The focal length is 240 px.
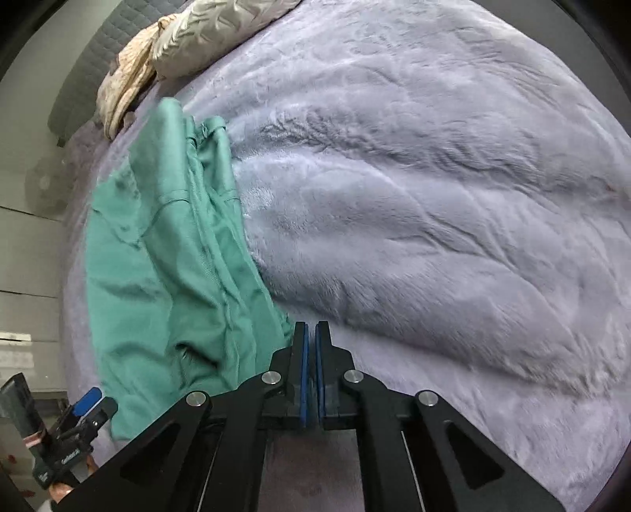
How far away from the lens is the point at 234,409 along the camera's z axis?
0.199ft

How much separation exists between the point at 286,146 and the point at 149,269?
0.137 m

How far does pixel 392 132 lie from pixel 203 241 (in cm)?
13.1

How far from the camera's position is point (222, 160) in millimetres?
171

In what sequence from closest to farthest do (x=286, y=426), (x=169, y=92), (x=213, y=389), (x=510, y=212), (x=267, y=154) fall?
1. (x=286, y=426)
2. (x=510, y=212)
3. (x=213, y=389)
4. (x=267, y=154)
5. (x=169, y=92)

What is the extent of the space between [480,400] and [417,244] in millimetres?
79

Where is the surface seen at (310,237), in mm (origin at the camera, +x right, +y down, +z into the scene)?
(0, -16, 134)

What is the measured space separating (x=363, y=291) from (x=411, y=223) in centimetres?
4.0

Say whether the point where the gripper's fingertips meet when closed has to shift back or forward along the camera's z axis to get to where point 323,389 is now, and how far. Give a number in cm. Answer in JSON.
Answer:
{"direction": "back", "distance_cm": 5.4}

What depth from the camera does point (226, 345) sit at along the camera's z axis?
0.126m

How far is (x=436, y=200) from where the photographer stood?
4.03 inches

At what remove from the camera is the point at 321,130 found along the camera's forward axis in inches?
5.56

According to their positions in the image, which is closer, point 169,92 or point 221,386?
point 221,386

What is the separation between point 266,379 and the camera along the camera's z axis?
7.6cm

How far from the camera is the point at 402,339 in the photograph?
10.1 cm

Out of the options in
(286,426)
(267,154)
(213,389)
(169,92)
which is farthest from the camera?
(169,92)

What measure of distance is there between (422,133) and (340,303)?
10.3cm

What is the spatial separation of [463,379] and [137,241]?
23.8cm

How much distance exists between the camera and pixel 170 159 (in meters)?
0.143

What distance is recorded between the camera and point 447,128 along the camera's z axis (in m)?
0.102

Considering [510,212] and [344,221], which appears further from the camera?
[344,221]

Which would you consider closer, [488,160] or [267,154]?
[488,160]

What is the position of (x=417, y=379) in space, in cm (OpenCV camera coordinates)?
(4.7, 5.1, 9.3)

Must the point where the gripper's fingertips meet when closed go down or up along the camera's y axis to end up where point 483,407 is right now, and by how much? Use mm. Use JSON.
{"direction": "down", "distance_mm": 26}

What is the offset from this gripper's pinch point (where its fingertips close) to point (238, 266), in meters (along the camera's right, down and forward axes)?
(-0.045, -0.036, 0.015)

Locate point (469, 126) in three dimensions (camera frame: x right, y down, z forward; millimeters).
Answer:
(85, -75, 94)

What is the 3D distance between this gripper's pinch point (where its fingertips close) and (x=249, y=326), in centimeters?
3.7
